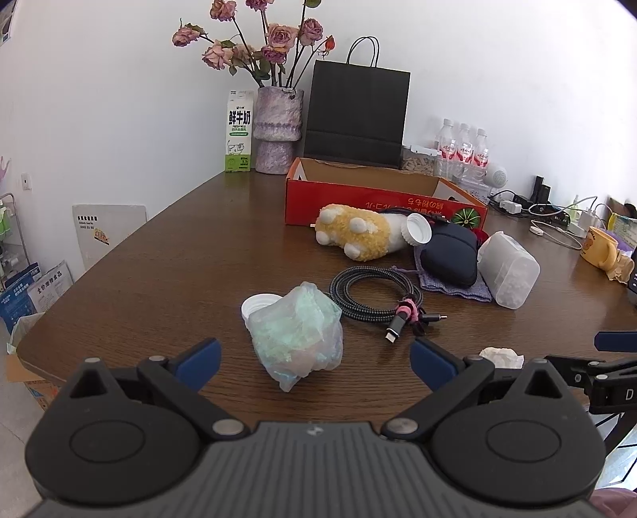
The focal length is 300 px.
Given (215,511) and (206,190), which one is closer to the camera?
(215,511)

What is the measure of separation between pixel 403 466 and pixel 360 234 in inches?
12.00

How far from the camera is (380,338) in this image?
248 millimetres

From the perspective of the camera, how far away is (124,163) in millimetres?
879

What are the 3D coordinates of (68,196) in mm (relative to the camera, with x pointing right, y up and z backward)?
(-1080, 307, -933)

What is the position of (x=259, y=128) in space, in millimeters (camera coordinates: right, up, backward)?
(-152, 370, -728)

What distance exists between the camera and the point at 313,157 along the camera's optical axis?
0.759 metres

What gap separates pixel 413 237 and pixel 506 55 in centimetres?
88.9

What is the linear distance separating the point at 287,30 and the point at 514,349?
2.385ft

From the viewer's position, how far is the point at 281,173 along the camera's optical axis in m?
0.790

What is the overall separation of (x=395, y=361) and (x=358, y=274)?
0.395 ft

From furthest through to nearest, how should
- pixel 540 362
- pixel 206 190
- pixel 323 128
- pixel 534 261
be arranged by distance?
pixel 323 128
pixel 206 190
pixel 534 261
pixel 540 362

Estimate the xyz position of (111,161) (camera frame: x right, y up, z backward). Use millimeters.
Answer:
(-769, 394, -872)

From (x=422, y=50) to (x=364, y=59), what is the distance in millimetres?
188

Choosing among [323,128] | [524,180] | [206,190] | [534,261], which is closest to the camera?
[534,261]

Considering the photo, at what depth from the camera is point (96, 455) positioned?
0.039 metres

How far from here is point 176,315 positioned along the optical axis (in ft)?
0.808

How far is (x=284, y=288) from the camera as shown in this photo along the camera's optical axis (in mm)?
302

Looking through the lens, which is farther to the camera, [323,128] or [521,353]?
[323,128]

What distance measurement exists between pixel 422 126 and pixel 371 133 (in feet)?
0.696

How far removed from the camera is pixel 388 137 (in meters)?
0.717

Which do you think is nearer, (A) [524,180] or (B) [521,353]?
(B) [521,353]

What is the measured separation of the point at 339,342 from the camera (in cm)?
18.8
